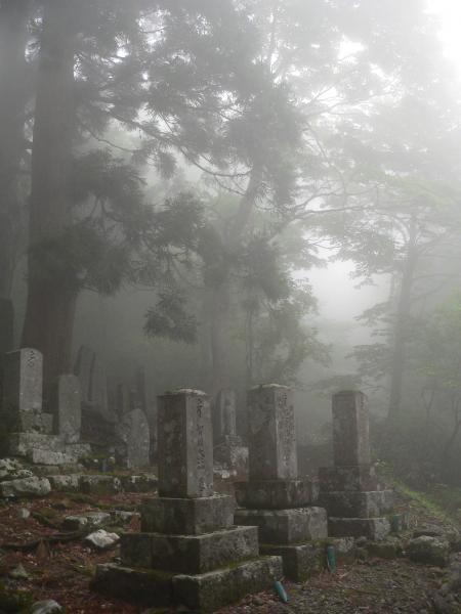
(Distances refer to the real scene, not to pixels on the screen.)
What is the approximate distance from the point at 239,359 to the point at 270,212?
17.7 feet

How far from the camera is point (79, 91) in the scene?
1491 cm

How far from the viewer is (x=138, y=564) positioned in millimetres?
5766

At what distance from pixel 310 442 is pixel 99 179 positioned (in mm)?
11316

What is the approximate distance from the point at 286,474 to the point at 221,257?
28.1 feet

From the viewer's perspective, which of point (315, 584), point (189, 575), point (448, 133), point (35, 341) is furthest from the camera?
point (448, 133)

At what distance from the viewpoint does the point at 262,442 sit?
7.53 meters

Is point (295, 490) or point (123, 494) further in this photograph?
point (123, 494)

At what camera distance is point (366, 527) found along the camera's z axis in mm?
8688

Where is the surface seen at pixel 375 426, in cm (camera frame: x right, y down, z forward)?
(435, 358, 1834)

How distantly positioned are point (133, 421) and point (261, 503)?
5.48 m

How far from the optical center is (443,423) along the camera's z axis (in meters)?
19.3

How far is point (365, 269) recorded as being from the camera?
2081 cm

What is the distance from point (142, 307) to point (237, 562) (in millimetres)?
18224

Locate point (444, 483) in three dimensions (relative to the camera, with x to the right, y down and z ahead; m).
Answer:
(5.39, 4.46, 15.44)

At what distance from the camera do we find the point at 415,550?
8148 millimetres

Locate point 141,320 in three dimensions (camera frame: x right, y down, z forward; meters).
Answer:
(-3.38, 0.53, 23.30)

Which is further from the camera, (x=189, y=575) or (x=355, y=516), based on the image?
(x=355, y=516)

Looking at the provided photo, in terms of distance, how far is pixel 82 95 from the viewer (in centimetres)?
1496

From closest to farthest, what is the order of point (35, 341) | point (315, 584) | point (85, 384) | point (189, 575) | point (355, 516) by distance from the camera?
point (189, 575), point (315, 584), point (355, 516), point (35, 341), point (85, 384)

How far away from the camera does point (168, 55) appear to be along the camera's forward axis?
15039mm

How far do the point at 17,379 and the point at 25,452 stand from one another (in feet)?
4.33
